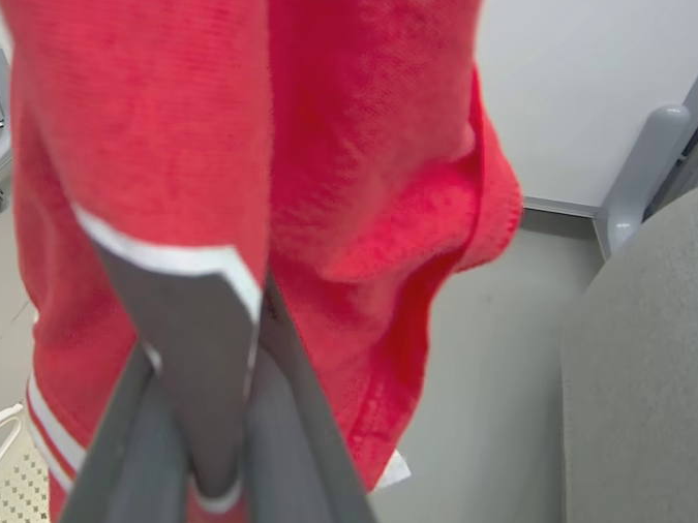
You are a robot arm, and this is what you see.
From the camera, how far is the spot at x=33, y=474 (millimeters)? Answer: 438 millimetres
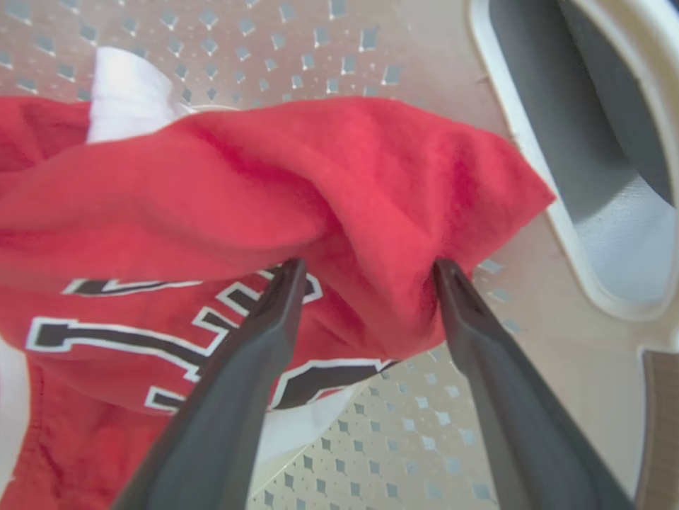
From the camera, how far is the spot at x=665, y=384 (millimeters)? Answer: 76 millimetres
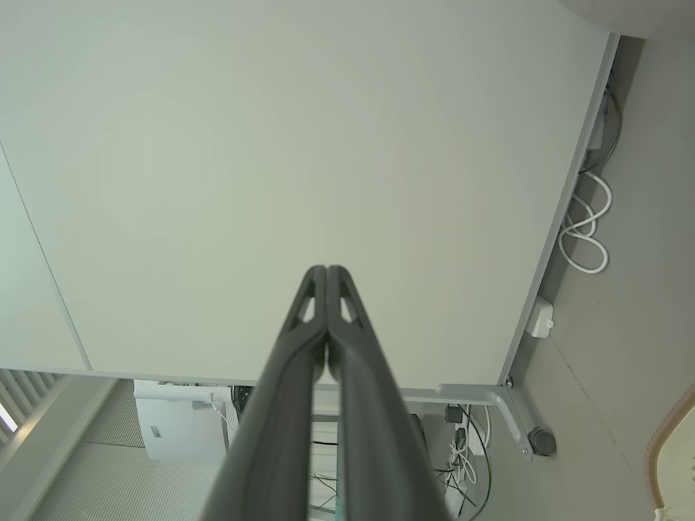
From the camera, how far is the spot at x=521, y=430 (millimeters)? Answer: 887 millimetres
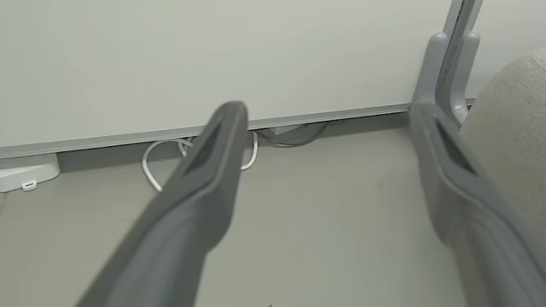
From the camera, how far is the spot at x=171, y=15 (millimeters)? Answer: 625 millimetres
